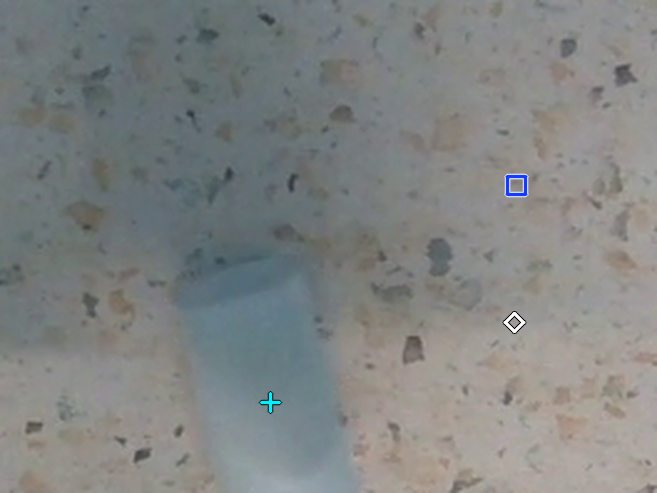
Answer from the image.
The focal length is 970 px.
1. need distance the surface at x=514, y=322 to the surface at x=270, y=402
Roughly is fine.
3 cm.
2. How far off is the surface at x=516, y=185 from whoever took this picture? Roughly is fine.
12 cm.
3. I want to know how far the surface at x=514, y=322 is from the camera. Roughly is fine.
12 cm.
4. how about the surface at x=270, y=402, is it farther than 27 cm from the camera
No.
